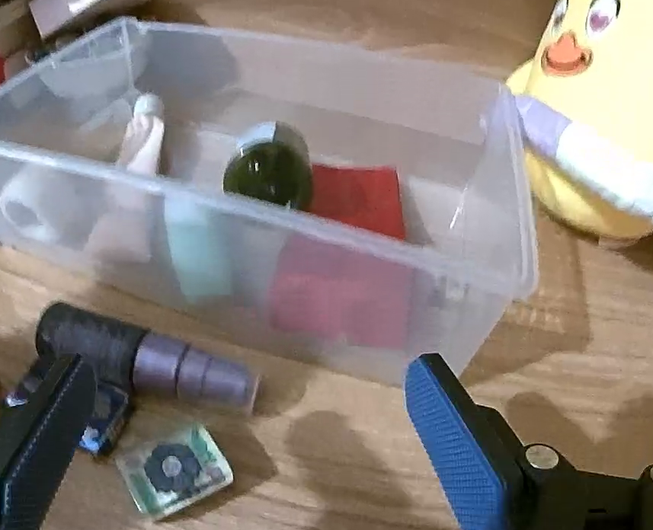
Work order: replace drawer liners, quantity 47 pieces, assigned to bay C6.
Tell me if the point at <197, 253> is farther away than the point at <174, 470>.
yes
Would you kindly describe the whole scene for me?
A translucent plastic bin on a wood-grain surface holds several items, including something red and a dark green rounded object. A black and purple cylindrical object and a small squarish packet lie in front of it, and a yellow plush toy sits to the right. Dark gripper fingers, one with a blue ridged pad, reach in from the bottom of the view.
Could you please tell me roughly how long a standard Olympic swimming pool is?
An Olympic swimming pool is 50 meters long.
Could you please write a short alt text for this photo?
A clear plastic bin holding assorted items sits on a wood-grain surface, with a gripper in the foreground.
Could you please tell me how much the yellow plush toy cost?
I can't tell its price from a photo.
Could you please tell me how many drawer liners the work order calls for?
47 pieces
